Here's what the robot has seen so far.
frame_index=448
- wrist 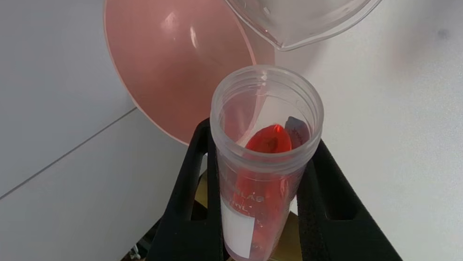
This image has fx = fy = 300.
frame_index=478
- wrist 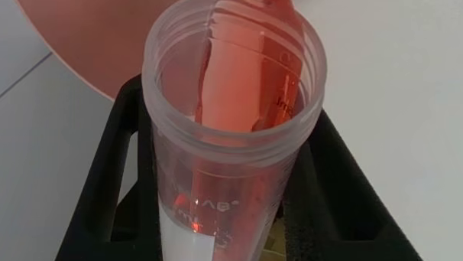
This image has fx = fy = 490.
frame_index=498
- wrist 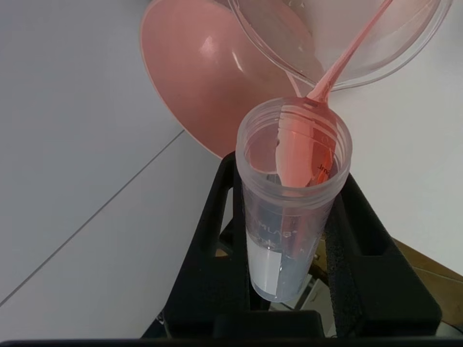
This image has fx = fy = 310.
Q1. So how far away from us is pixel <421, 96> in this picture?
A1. 21.1 centimetres.

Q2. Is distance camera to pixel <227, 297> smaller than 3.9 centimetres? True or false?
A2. False.

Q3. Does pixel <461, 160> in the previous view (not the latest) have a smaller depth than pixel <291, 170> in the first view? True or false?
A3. False.

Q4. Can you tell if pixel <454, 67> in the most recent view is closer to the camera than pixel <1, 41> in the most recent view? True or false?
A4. True.

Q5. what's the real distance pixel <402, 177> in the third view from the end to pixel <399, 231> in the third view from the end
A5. 6.9 centimetres.

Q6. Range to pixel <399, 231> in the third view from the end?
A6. 29.6 centimetres.

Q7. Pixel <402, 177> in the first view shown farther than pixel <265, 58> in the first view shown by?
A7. 6.2 centimetres.

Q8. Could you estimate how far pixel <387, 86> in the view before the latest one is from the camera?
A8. 28.1 centimetres.

